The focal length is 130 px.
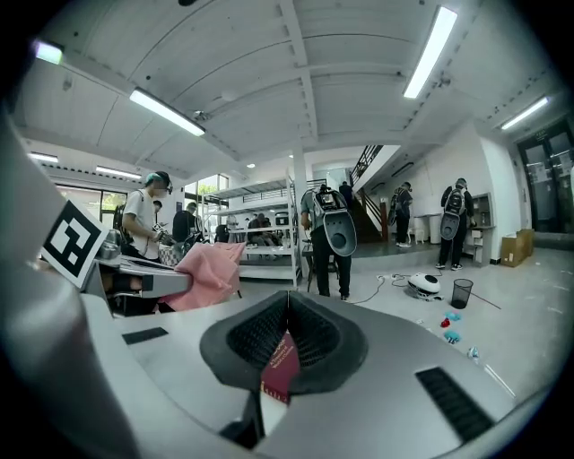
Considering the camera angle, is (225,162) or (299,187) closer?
(299,187)

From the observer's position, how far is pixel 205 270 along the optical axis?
0.175m

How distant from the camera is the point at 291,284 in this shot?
2222 mm

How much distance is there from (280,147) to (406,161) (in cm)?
392.0

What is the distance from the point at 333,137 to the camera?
2496 mm

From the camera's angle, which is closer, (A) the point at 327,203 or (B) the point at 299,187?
(A) the point at 327,203

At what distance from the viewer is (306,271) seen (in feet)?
8.291

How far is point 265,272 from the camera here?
8.055 ft

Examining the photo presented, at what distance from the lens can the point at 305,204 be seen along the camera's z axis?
1.693 metres

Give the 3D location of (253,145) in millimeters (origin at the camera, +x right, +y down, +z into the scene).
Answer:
(-820, -1848, 2866)

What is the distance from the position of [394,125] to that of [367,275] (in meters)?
3.022

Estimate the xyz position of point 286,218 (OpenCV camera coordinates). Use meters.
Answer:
(-0.034, -0.113, 2.377)

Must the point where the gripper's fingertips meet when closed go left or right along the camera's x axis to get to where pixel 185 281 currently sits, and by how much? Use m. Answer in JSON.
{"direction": "left", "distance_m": 0.134}

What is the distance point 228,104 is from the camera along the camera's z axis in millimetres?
1532

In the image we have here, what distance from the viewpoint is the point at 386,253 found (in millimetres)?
2455

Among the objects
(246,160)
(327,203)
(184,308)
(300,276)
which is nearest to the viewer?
(184,308)

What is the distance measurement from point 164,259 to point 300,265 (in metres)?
2.713

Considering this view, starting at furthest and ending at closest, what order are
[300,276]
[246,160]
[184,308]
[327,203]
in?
[246,160]
[300,276]
[327,203]
[184,308]

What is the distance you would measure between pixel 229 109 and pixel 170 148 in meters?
1.834

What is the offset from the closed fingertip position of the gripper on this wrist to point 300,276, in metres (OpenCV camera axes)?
(0.232, 0.963, 2.445)

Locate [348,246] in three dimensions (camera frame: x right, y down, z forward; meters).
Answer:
(0.579, 0.216, 1.241)

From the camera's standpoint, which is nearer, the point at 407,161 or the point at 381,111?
the point at 381,111

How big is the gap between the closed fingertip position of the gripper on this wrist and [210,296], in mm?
132

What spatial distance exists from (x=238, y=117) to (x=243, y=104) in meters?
0.370

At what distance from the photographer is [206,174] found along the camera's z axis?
365.4 centimetres

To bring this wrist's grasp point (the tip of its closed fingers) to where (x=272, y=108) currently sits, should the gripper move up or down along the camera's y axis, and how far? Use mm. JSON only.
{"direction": "up", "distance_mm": 1939}

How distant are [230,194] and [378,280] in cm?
336.1
